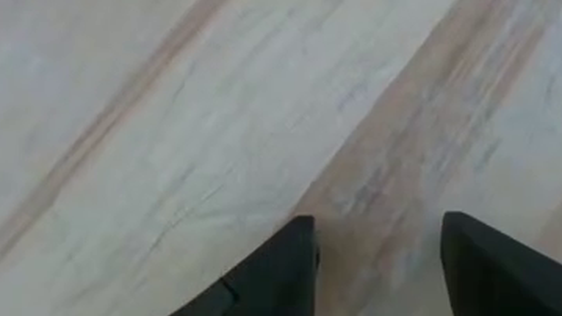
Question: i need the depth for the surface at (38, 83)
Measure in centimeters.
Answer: 11.4

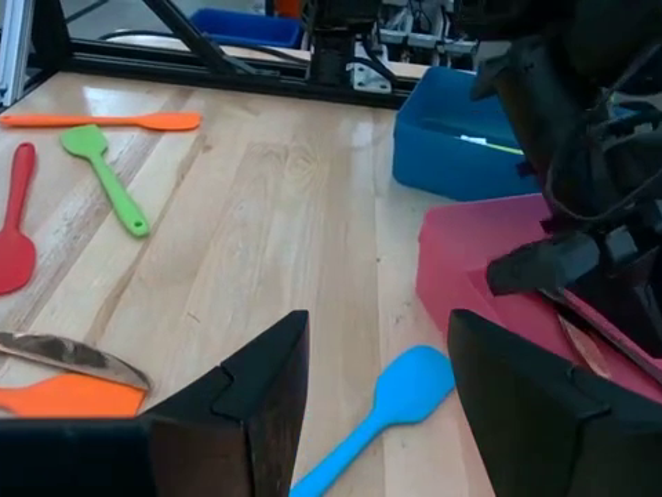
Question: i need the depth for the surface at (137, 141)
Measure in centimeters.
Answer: 48.5

